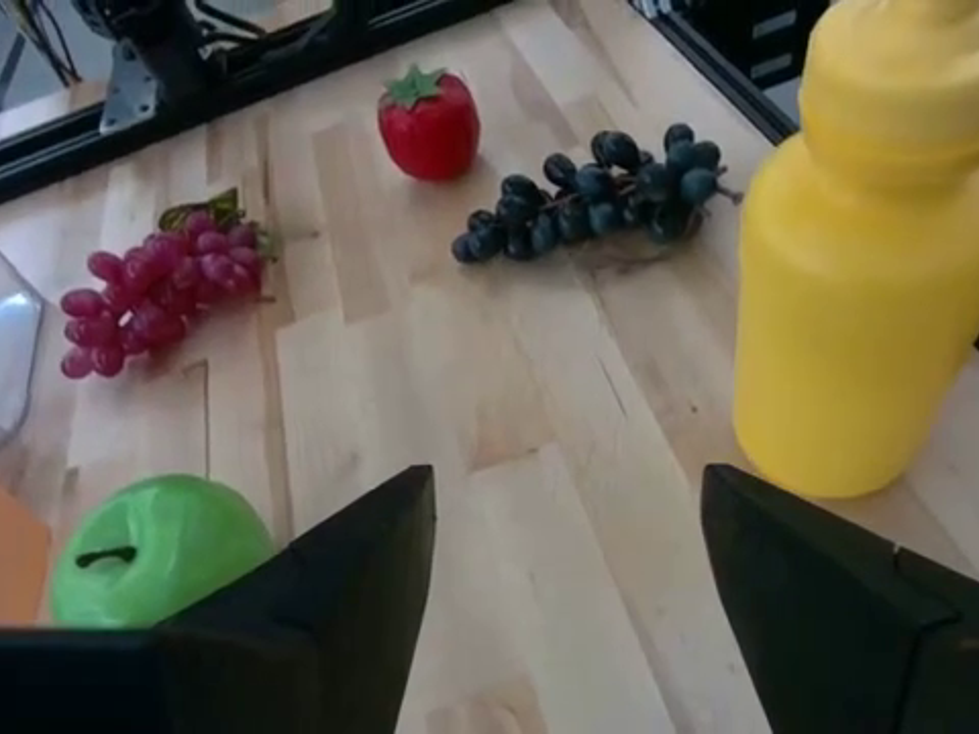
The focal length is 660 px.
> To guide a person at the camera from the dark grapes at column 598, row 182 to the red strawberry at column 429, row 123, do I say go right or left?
left
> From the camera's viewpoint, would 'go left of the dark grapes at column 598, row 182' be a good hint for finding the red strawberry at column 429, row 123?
yes
